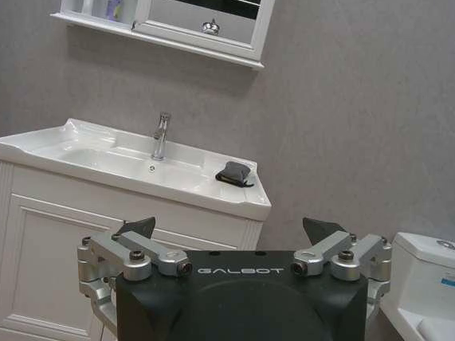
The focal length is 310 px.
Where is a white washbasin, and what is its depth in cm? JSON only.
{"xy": [84, 150], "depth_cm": 115.2}
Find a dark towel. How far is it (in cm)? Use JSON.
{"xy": [235, 173], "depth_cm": 117.9}
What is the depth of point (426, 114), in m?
1.259
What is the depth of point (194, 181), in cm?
117.0
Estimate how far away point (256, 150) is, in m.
1.314
